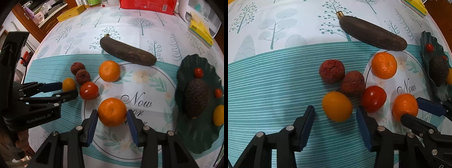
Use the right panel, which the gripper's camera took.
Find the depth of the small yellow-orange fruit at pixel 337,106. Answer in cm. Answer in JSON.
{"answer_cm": 10.5}

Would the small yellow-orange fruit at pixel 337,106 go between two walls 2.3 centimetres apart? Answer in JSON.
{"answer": false}

